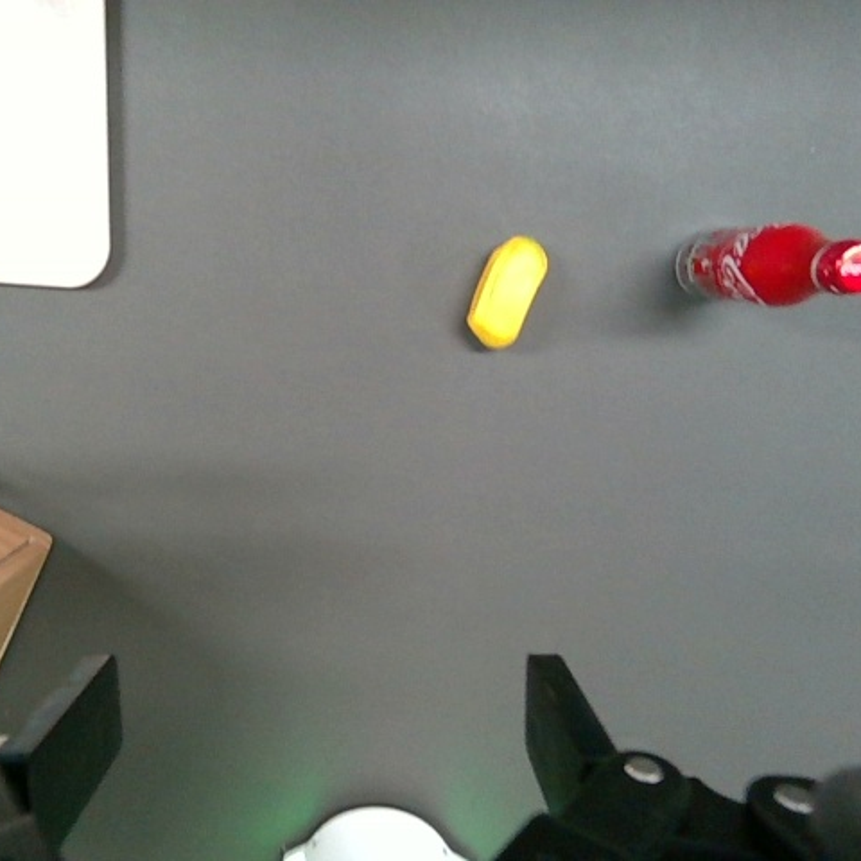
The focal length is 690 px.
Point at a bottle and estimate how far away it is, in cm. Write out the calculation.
Location: (774, 264)
Edges: (782, 225), (782, 304)
Size in pixels = 304 - 225 = 79 px
True size ~ 4.7 cm
Depth = focal length * true size / size in pixels = 690 * 4.7 / 79 = 41.1 cm
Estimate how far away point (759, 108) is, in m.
0.49
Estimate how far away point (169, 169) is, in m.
0.52
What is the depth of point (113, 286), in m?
0.55
